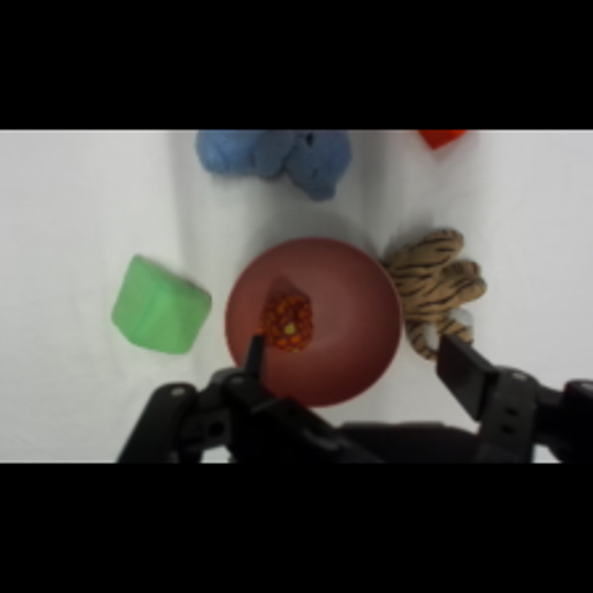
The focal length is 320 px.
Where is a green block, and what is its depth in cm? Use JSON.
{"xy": [157, 311], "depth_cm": 32.7}
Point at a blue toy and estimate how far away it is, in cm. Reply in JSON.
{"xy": [316, 162], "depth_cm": 29.7}
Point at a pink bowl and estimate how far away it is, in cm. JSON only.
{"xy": [356, 311], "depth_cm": 36.2}
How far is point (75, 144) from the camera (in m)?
0.340
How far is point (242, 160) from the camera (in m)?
0.299
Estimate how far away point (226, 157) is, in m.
0.295
